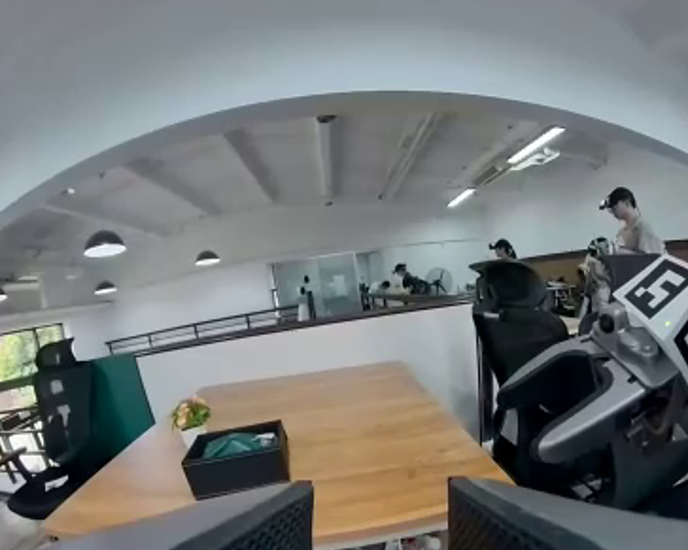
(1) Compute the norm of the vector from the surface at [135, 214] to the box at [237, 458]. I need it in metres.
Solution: 6.76
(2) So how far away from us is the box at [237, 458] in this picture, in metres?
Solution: 0.47
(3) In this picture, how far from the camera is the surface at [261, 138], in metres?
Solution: 4.52
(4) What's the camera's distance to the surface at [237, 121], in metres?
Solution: 1.62
